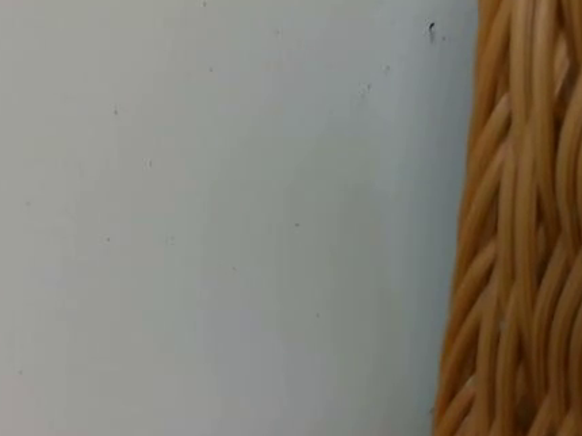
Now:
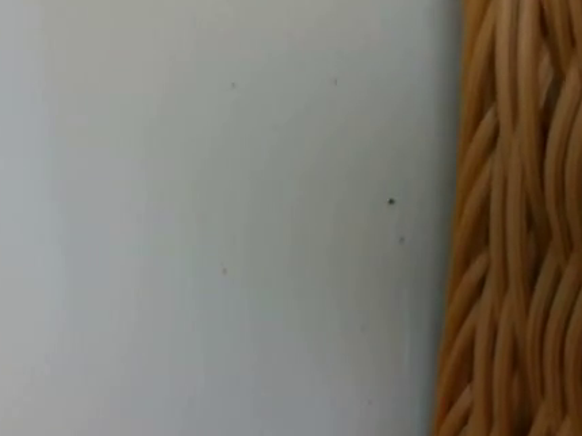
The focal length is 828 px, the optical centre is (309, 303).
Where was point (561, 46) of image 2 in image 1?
moved
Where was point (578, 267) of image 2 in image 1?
moved
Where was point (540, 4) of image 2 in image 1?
moved
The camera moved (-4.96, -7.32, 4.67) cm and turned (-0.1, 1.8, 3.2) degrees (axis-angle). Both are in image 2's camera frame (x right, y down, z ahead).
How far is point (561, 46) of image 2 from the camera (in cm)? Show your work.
Same point in image 1: it moved, so can't triangulate
Depth ≈ 11.7 cm
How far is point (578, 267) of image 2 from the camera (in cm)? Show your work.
Same point in image 1: it moved, so can't triangulate
Depth ≈ 11.8 cm
